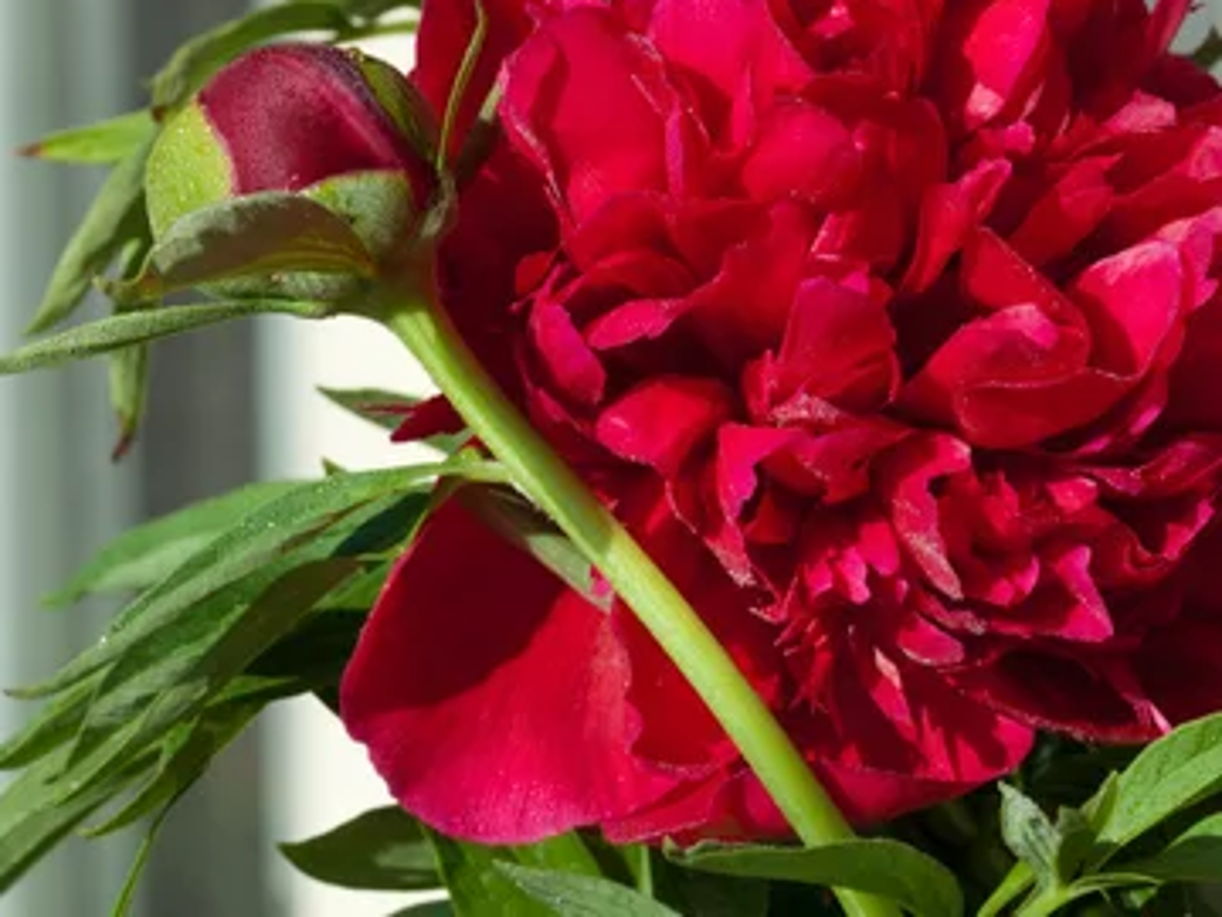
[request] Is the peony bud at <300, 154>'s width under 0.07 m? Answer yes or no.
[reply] Yes.
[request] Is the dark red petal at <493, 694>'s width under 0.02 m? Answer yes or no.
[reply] No.
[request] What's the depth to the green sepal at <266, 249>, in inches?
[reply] 17.7 in.
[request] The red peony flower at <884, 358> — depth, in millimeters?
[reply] 460 mm.
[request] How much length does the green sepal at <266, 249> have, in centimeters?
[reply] 3.5 cm.
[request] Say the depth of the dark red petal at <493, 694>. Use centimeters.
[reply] 47.9 cm.
